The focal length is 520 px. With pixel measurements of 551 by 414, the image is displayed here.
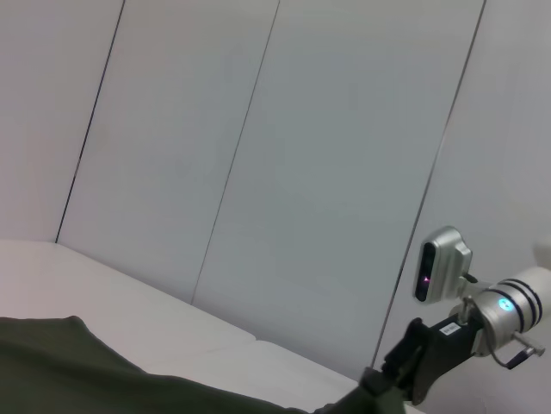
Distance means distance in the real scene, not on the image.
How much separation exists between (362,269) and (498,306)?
14.70 inches

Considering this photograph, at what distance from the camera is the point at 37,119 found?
1.055 meters

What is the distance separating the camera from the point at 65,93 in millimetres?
1092

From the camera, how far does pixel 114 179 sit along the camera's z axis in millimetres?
1137

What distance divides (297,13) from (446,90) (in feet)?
1.063

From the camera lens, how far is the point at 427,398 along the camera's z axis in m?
0.840

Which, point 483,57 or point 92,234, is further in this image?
point 92,234

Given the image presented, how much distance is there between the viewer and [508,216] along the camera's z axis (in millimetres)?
820

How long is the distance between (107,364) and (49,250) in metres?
0.547

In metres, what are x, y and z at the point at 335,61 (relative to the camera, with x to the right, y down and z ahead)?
(0.120, -0.272, 0.965)

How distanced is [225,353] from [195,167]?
0.406 m

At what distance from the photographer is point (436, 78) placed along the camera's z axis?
0.888m

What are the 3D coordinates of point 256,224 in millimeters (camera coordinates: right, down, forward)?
(-24, 28, 998)

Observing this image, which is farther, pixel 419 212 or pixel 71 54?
pixel 71 54

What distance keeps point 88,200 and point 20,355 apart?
616 millimetres

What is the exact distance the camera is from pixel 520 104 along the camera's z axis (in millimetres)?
830

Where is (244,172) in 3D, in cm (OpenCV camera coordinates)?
(-5.0, -7.3, 101.9)

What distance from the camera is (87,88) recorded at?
3.727 ft

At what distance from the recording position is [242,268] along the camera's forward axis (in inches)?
39.51

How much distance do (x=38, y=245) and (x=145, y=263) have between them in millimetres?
231

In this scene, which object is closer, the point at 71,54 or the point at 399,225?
the point at 399,225
